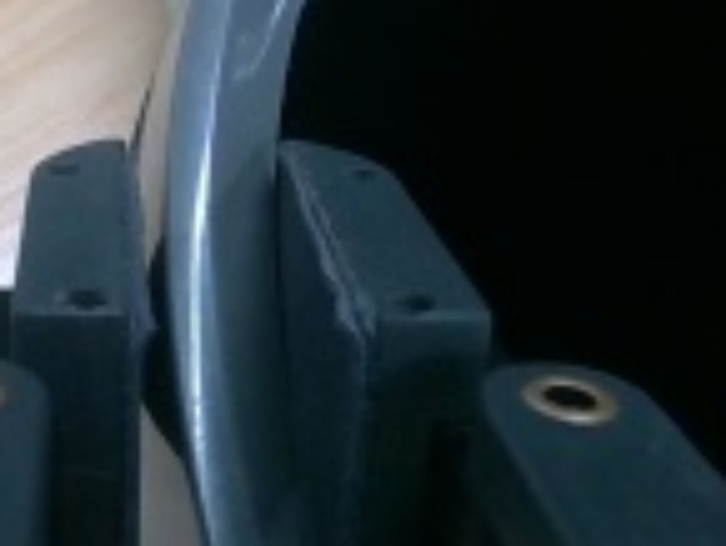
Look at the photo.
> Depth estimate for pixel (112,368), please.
In camera coordinates, pixel (112,368) has a depth of 3.1 in.
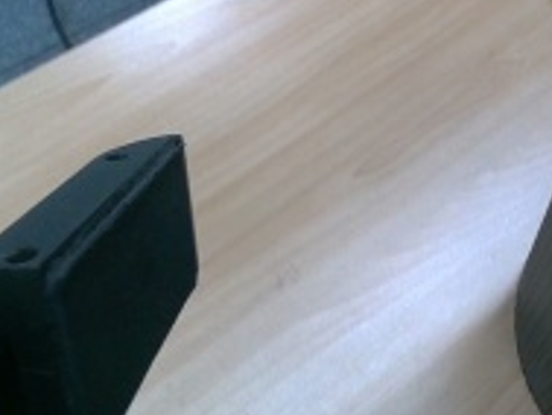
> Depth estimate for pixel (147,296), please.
In camera coordinates, pixel (147,296) has a depth of 3.7 in.
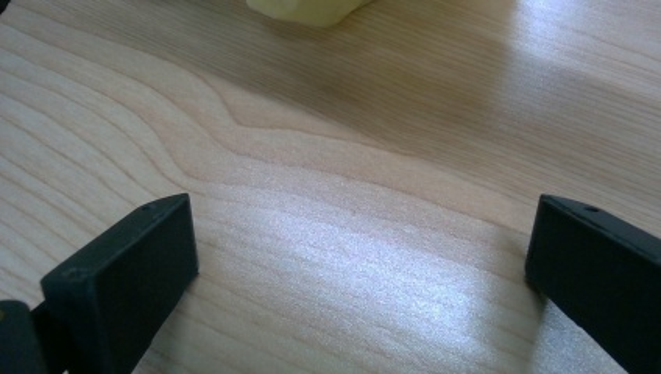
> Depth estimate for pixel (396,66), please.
In camera coordinates, pixel (396,66) has a depth of 5.3 in.
